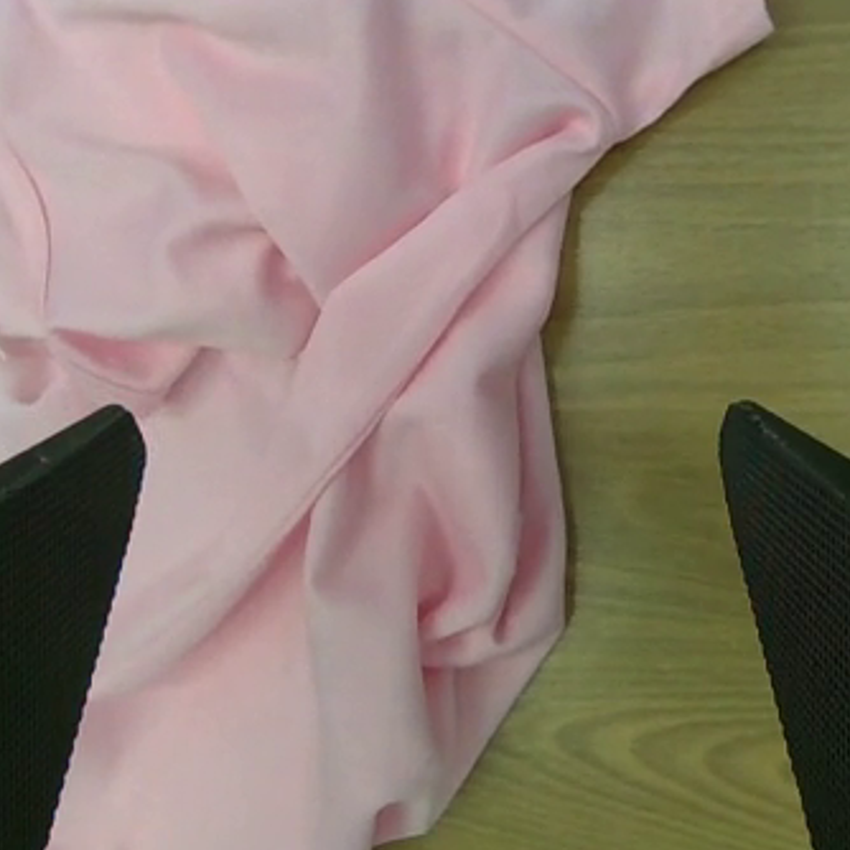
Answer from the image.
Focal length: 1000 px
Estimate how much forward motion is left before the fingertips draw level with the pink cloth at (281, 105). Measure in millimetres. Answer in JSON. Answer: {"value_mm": 129}
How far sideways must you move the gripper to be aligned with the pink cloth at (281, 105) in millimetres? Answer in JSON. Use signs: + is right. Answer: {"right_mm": -42}
